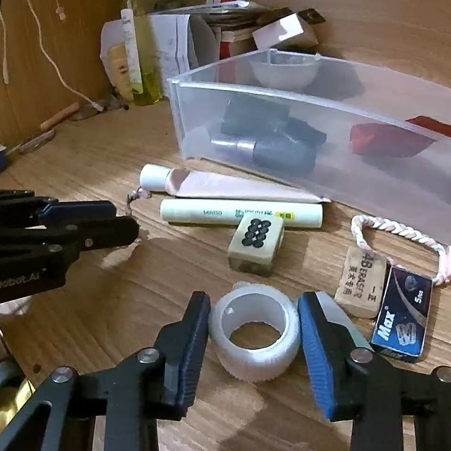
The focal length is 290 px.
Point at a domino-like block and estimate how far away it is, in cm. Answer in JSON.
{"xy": [257, 238], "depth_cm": 16.2}
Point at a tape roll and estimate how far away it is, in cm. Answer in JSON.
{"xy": [252, 302], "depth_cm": 12.5}
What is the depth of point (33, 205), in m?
0.153
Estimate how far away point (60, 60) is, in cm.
34.8
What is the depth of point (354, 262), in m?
0.152
